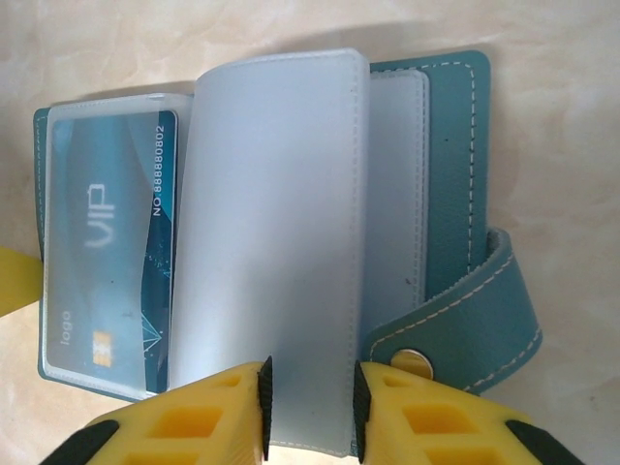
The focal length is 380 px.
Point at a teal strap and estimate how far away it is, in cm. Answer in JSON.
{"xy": [484, 321], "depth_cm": 8.3}
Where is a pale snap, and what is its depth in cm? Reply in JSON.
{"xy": [414, 361], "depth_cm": 8.7}
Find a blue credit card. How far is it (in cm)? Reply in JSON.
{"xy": [108, 223], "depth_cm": 12.0}
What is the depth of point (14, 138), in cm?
15.8
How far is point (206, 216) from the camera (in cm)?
10.3
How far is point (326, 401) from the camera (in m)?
0.094
